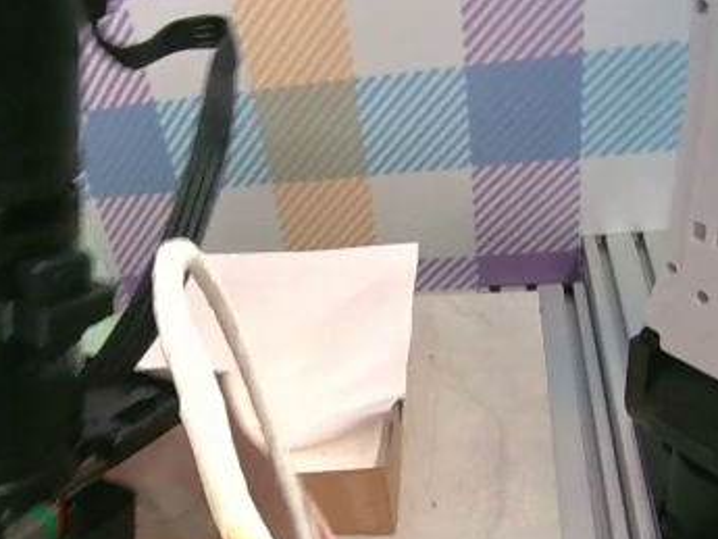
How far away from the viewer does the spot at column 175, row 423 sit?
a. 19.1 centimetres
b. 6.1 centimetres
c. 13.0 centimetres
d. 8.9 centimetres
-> a
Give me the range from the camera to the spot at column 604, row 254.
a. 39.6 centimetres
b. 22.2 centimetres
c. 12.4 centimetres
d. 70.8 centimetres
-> d
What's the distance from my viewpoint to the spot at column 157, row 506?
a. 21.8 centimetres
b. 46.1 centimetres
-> a
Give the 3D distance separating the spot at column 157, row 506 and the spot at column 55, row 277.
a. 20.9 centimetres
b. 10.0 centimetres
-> b
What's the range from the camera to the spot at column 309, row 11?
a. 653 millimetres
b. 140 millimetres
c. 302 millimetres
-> a
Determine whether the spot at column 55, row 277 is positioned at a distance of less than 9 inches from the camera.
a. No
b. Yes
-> b
